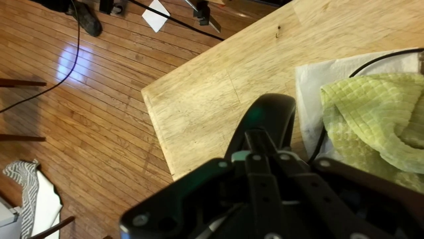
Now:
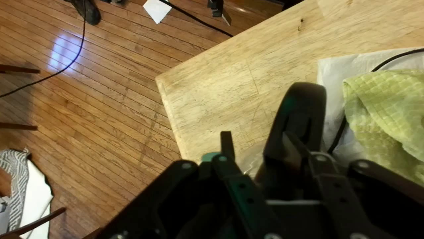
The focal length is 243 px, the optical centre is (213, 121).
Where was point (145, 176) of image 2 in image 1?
[150, 183]
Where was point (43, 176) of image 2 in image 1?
[53, 185]
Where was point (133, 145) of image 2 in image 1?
[137, 153]
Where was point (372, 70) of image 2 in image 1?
[350, 75]
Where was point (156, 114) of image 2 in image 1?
hidden
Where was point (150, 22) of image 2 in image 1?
[150, 31]
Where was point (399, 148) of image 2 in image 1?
[378, 156]
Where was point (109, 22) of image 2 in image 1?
[110, 33]
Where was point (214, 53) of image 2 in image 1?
[196, 63]
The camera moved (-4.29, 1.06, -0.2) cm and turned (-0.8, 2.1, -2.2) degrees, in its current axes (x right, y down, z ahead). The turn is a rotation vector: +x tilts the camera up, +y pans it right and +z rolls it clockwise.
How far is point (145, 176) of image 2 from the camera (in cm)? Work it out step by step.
Same point in image 1: (150, 183)
Lens distortion: small
Without the rotation = (150, 183) rotated by (0.8, -2.1, 2.2) degrees = (138, 177)
Shift in x = 138 - 145 = -7 px, too small to triangulate
Depth ~ 156.9 cm
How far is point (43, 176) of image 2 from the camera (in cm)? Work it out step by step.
Same point in image 1: (53, 185)
Lens distortion: small
Without the rotation = (53, 185) rotated by (0.8, -2.1, 2.2) degrees = (38, 176)
Shift in x = 38 - 43 = -5 px, too small to triangulate
Depth ~ 191.0 cm
